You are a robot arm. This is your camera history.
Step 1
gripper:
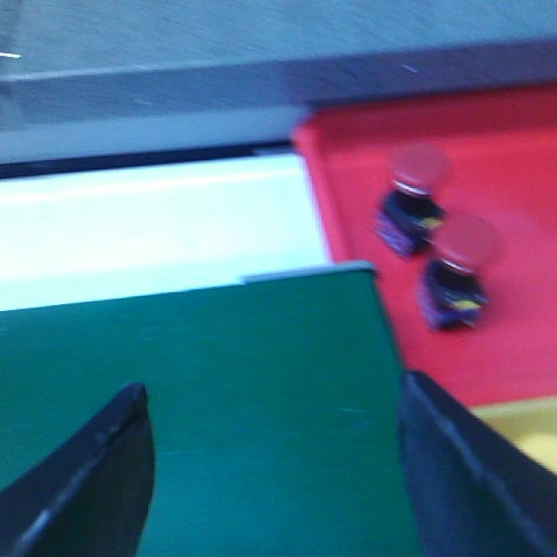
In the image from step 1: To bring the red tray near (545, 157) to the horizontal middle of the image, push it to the left.
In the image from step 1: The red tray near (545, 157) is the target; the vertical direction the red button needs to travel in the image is up.
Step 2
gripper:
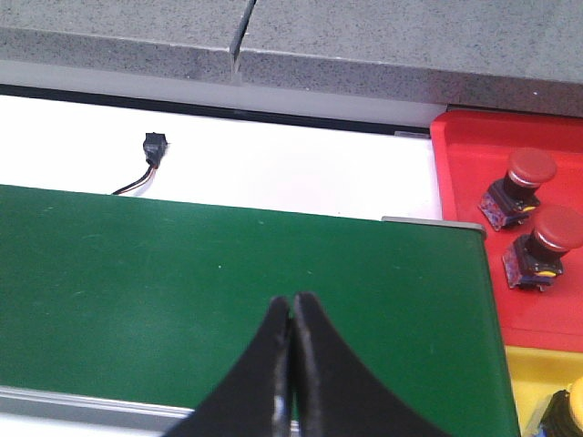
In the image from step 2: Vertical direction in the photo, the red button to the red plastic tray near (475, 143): up.
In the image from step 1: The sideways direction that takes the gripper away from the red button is left.
